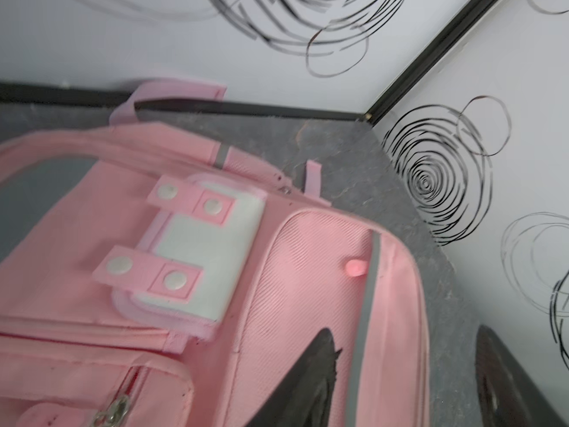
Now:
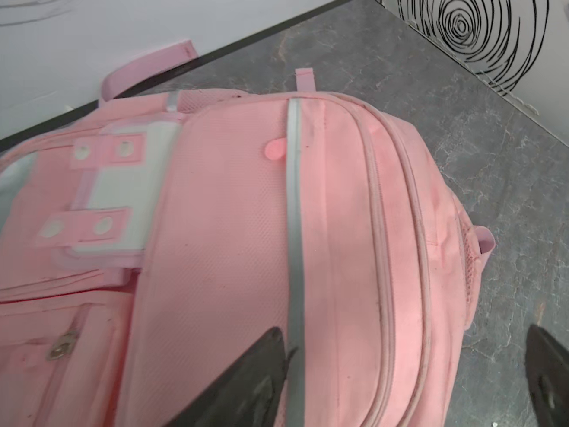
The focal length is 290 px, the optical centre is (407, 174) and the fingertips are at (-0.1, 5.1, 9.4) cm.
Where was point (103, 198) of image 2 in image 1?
[177, 248]
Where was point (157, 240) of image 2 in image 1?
[249, 320]
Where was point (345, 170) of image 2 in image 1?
[404, 307]
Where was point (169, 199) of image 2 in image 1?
[263, 281]
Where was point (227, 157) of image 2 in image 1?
[314, 254]
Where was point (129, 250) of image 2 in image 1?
[200, 318]
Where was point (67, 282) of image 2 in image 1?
[115, 333]
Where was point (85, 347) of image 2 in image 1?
[147, 422]
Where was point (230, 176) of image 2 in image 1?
[314, 273]
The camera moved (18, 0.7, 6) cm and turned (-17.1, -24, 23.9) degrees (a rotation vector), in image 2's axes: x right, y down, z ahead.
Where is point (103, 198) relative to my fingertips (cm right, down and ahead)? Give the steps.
Match in image 1: (177, 248)
Lens distortion: small
Without the rotation = (177, 248) rotated by (17.1, 24, -23.9) degrees = (358, 201)
Shift in x = 358 − 103 = 255 px
Pixels from centre = 358 − 407 = -49 px
Depth = (focal length × move right − pixels from centre × move ahead) / shift = (290 × 18 − (-49) × 6) / 255 = (5220 − (-294)) / 255 = 5514 / 255 = 21.6 cm
Right of the camera ≈ -22.7 cm
Down from the camera ≈ 1.6 cm
From the fingertips = (right, down, depth) − fingertips = (-22.7, 1.6, 21.6) − (-0.1, 5.1, 9.4) = (-22.6, -3.5, 12.2) cm
Between the fingers? no
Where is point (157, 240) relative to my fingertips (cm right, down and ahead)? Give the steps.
Match in image 1: (249, 320)
Lens distortion: small
Without the rotation = (249, 320) rotated by (17.1, 24, -23.9) degrees = (431, 235)
Shift in x = 431 − 157 = 274 px
Pixels from centre = 431 − 407 = 24 px
Depth = (focal length × move right − pixels from centre × move ahead) / shift = (290 × 18 − 24 × 6) / 274 = (5220 − 144) / 274 = 5076 / 274 = 18.5 cm
Right of the camera ≈ -16.0 cm
Down from the camera ≈ 4.0 cm
From the fingertips = (right, down, depth) − fingertips = (-16.0, 4.0, 18.5) − (-0.1, 5.1, 9.4) = (-15.9, -1.1, 9.1) cm
Between the fingers? no
